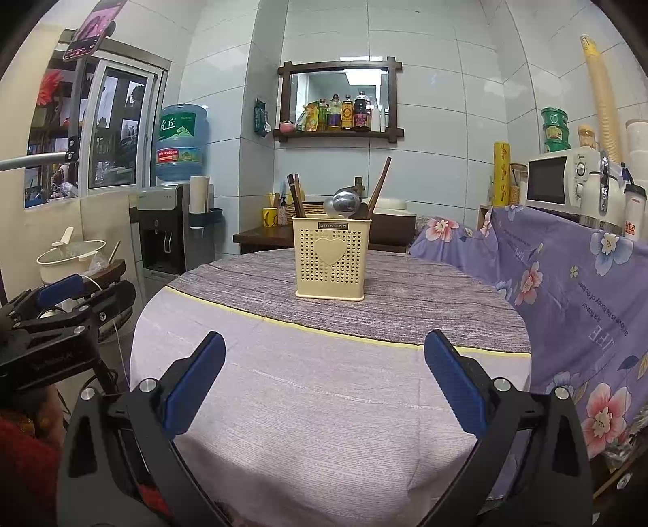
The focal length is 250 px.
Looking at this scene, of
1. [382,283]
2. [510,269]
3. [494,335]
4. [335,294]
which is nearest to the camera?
[494,335]

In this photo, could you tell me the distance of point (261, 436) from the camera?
180 mm

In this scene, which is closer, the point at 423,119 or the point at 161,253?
the point at 161,253

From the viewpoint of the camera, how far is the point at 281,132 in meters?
1.337

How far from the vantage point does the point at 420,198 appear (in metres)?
1.355

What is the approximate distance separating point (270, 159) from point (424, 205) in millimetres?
978

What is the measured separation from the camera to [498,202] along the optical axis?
105.3 cm

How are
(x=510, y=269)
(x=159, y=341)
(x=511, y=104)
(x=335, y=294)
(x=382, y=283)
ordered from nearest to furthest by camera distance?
(x=159, y=341) → (x=335, y=294) → (x=382, y=283) → (x=510, y=269) → (x=511, y=104)

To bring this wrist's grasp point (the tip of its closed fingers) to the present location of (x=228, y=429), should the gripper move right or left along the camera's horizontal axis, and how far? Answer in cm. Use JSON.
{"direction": "left", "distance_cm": 9.2}

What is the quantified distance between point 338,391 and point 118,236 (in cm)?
125.3

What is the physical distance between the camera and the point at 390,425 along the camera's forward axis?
0.195m

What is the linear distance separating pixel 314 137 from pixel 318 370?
1.426 metres

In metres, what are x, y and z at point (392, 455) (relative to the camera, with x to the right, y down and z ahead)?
(0.058, 0.165, 0.160)

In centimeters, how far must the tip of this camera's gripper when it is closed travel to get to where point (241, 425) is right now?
15.6

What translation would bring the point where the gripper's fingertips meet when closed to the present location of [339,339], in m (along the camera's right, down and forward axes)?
(0.020, 0.076, 0.220)

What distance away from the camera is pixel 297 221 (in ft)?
1.462

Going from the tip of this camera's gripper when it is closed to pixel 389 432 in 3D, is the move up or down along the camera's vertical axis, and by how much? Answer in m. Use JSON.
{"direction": "down", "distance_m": 0.121}

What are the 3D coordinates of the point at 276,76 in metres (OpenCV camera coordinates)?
(-0.317, -1.210, 1.272)

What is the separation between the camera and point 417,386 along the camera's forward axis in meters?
0.246

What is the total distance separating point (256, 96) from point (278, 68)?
1.324 feet

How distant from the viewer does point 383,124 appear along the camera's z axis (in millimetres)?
1233

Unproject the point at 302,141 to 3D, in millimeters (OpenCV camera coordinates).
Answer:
(-136, -743, 1416)

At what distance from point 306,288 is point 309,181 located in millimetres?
1128

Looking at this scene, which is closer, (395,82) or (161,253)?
(161,253)

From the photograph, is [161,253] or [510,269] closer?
[510,269]

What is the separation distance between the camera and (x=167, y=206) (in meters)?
0.937

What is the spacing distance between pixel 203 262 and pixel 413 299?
1077 millimetres
